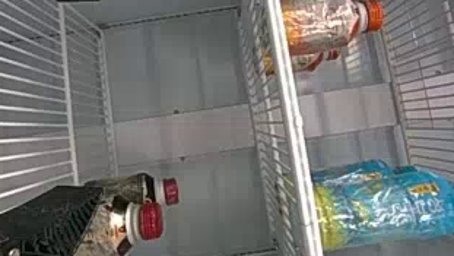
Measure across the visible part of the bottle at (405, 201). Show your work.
True size ≈ 6.3 cm
Edge pixels: (402, 175), (409, 237)
Apparent size = √((409 − 402)² + (237 − 175)²) = 62 px
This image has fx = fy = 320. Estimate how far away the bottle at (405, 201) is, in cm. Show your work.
Distance = focal length × true size ÷ apparent size = 320 × 6.3 ÷ 62 = 32.5 cm
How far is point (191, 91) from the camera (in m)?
0.647
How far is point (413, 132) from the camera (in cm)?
59.3
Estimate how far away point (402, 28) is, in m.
0.600
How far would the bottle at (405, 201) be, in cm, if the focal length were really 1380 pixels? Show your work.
Distance = focal length × true size ÷ apparent size = 1380 × 6.3 ÷ 62 = 140.2 cm
